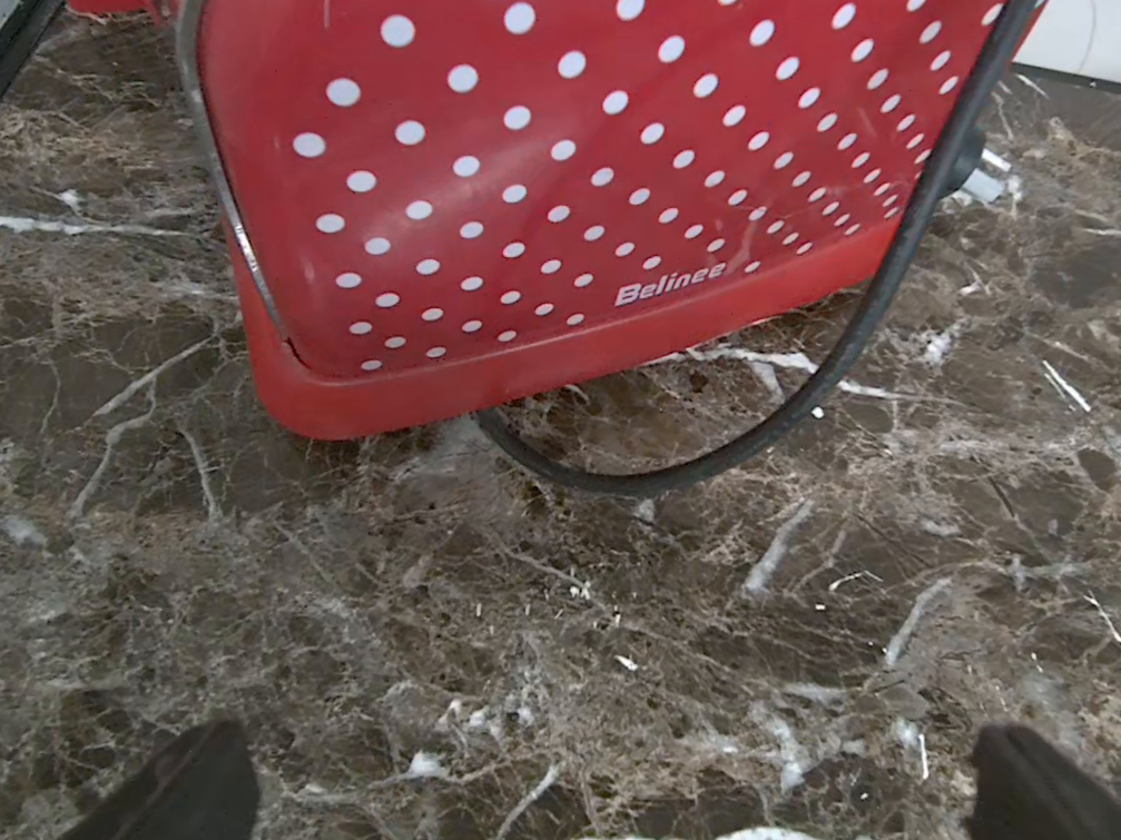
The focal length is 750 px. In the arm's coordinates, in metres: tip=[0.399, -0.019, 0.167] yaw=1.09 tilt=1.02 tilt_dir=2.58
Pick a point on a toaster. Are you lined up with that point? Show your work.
Toaster: pixel (591, 112)
Where the gripper would land, going straight down: (540, 795)
Offset right in the picture ~ -0.002 m
Offset up in the picture ~ 0.127 m
Picture right, in the arm's axes = (cos(yaw), sin(yaw)) = (cos(1.09), sin(1.09)) = (0.462, 0.887)
Picture up, in the arm's axes = (-sin(yaw), cos(yaw)) = (-0.887, 0.462)
Move = offset right * picture right + offset up * picture up = -0.002 * (0.462, 0.887) + 0.127 * (-0.887, 0.462) = (-0.114, 0.057) m
Target = tip + move = (0.399, -0.019) + (-0.114, 0.057) = (0.285, 0.038) m
Distance to move = sqrt((-0.114)**2 + 0.057**2) = 0.127 m
Lined up (within 0.02 m)? 0.127 >= 0.02, so no
